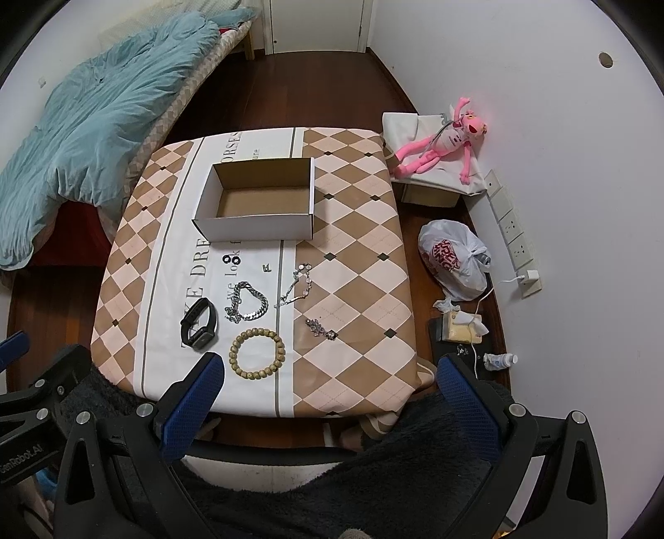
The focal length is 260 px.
How far is the surface at 414,154 from the surface at 237,231, in centimeters? -> Measured point to point, the surface at 414,154 and the surface at 237,231 are 77.7 centimeters apart.
Please compare the surface at 131,401 and the pink plush toy and say which is nearer to the camera. Answer "none" if you can't see it. -> Comparing how far the surface at 131,401 and the pink plush toy are from the camera, the nearer is the surface at 131,401.
Depth of the plastic bag from the viewer, in centimeters? Answer "none" if you can't see it. -> By my estimate, the plastic bag is 71.4 centimeters from the camera.
Looking at this photo, would you say the surface at 329,163 is nearer to the camera than the surface at 485,122? True or false? -> true
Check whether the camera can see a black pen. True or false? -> false
